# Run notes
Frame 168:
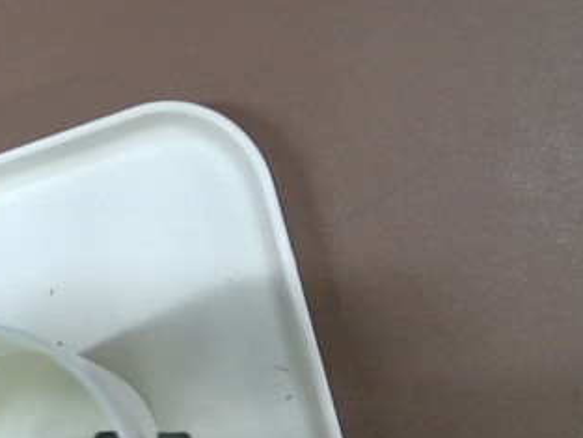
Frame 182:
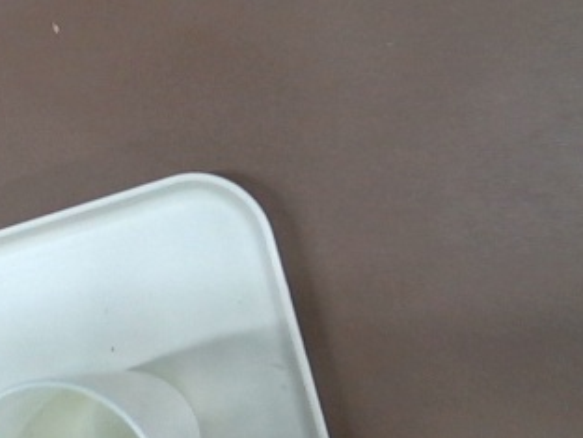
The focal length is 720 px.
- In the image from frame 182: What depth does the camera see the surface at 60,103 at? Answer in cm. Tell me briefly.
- 31.3 cm or so.
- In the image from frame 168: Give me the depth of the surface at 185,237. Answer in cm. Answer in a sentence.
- It's 21.8 cm away.
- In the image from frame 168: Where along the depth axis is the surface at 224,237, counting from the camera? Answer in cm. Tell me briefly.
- Around 21.6 cm.
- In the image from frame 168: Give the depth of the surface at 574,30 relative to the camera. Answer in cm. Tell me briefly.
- 20.9 cm from the camera.
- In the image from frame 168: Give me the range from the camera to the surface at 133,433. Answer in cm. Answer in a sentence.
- It's roughly 15.0 cm from the lens.
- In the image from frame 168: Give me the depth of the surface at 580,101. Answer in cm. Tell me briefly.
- Somewhere near 20.8 cm.
